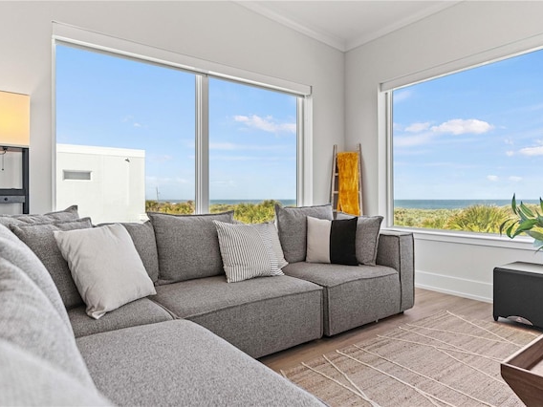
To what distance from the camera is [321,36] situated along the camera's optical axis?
14.9 feet

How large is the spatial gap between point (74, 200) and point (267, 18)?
2748 mm

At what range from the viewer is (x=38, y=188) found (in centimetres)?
277

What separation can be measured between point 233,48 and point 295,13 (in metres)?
0.87

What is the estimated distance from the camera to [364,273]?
9.10ft

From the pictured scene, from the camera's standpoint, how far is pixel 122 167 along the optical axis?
325 centimetres

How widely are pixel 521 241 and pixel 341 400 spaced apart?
257 cm

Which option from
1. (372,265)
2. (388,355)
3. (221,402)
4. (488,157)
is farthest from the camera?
(488,157)

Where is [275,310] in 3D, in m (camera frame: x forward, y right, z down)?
(2.23, 0.03, 0.65)

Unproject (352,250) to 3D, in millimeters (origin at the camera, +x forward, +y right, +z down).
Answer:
(3015, 664, 389)

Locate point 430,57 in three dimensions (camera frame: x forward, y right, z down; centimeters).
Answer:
(398, 173, -158)

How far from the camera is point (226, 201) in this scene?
395 centimetres

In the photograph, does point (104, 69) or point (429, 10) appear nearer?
point (104, 69)

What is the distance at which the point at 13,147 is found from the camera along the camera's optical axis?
2604mm

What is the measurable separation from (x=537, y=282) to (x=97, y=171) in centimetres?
360

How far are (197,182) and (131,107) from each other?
92cm

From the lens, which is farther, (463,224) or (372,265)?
(463,224)

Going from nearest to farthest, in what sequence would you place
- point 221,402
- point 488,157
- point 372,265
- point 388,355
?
1. point 221,402
2. point 388,355
3. point 372,265
4. point 488,157

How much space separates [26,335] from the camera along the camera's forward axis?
1.46 ft

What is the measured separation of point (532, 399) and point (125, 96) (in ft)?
11.1

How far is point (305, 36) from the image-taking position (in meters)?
4.42

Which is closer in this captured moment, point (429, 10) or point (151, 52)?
point (151, 52)

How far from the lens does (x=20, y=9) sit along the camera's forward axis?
2.67 meters
